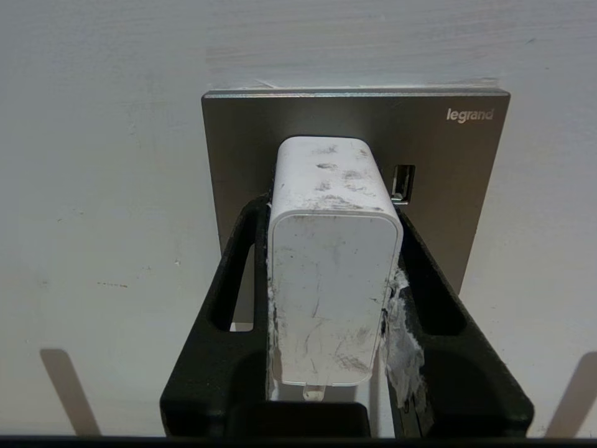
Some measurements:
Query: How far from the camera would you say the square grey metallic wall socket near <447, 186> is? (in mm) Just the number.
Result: 122
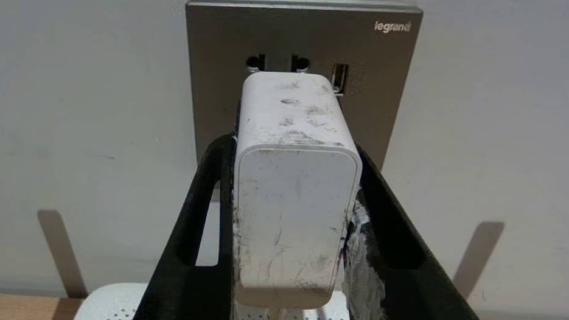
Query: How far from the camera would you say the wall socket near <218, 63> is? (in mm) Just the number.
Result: 150
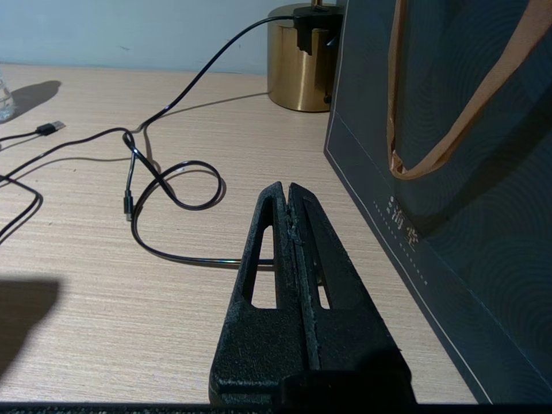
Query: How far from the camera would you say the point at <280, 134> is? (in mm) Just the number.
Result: 432
